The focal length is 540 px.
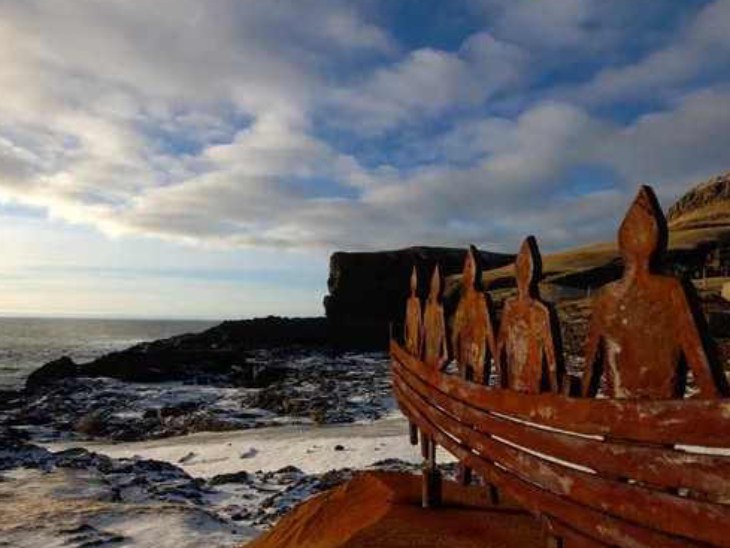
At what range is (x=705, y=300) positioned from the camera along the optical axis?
85.8 feet

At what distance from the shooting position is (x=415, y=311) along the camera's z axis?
4.31 metres

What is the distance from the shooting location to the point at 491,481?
2.41 metres

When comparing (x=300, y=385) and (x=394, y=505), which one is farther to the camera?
(x=300, y=385)

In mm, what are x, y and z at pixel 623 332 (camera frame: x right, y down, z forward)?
(840, 190, 1763)

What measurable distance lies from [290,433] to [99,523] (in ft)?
27.3

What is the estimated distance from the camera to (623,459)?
153cm

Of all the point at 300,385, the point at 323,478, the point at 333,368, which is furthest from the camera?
the point at 333,368

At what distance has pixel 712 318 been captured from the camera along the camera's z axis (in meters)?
17.0

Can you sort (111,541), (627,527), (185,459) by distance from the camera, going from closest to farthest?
1. (627,527)
2. (111,541)
3. (185,459)

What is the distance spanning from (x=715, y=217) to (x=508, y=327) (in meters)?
90.4

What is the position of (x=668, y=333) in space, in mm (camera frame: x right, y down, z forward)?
(892, 177, 1594)

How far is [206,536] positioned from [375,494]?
265 cm

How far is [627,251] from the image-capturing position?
1.74 meters

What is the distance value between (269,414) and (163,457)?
19.7ft

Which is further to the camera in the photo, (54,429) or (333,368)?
(333,368)

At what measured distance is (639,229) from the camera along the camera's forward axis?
1716 millimetres

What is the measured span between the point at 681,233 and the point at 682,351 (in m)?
66.0

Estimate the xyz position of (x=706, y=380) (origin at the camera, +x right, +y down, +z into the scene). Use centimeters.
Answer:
(92, 29, 146)

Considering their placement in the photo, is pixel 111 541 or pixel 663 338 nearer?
pixel 663 338

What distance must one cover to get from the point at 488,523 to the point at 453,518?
228 mm

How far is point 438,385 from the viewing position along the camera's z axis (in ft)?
10.1

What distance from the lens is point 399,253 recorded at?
6943 cm
